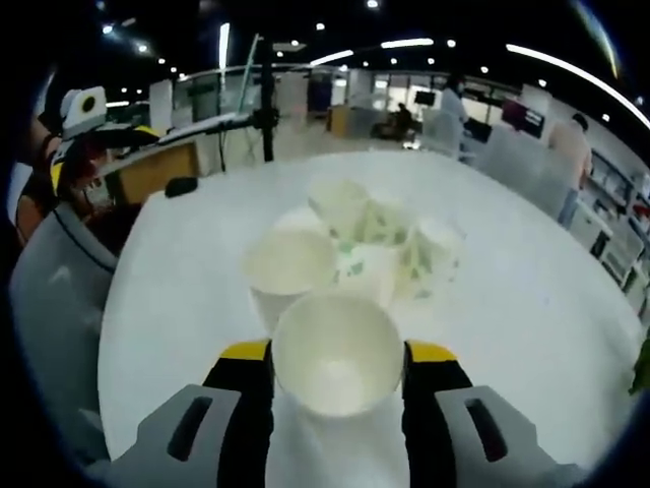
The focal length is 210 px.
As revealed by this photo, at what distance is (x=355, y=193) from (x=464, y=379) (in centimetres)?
21.5

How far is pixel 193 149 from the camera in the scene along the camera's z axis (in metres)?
1.49

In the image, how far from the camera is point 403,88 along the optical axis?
14.397 feet

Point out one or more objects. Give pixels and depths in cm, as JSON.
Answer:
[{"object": "round white table", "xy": [184, 264], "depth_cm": 24.2}, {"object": "tripod pole", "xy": [266, 102], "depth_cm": 55.9}]

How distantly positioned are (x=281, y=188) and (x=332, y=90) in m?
5.88

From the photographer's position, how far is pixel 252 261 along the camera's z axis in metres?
0.15

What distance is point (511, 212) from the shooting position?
0.47 meters

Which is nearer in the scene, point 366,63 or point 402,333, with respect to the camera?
point 402,333

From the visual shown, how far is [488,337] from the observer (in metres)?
0.18

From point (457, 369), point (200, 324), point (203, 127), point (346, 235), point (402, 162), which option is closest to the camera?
point (457, 369)

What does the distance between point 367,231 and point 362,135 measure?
5162 mm

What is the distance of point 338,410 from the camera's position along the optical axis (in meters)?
0.07

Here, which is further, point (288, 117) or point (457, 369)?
point (288, 117)

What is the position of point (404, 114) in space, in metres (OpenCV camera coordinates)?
(1.757, -3.385, 4.541)

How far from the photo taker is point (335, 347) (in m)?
0.11

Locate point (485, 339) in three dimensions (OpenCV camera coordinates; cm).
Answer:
(16.8, 10.2, 18.2)

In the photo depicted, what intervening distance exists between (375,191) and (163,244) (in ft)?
1.11

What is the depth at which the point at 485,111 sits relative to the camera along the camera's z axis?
11.763ft
